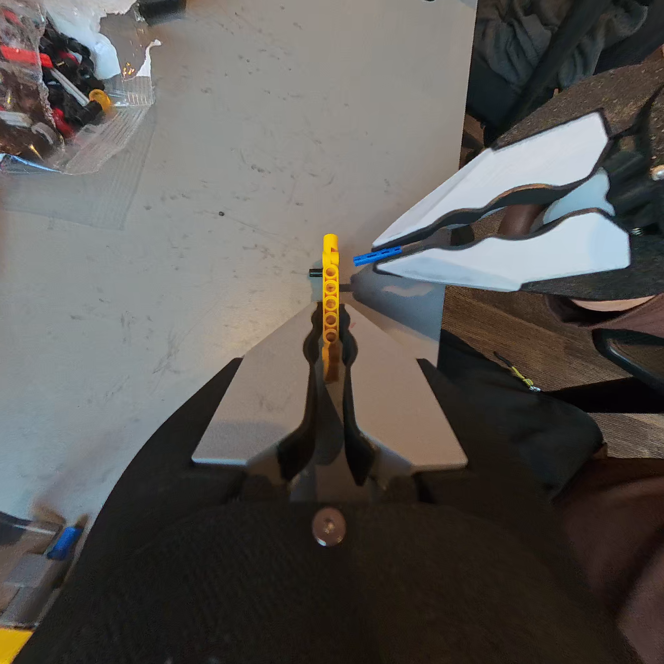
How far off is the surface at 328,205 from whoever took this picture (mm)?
173 millimeters
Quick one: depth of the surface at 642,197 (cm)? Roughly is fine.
11 centimeters
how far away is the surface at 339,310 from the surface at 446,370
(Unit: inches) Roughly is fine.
8 inches
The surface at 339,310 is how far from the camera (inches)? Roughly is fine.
5 inches
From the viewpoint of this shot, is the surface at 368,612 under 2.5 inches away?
Yep
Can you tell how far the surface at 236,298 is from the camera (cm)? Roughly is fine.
14 centimeters
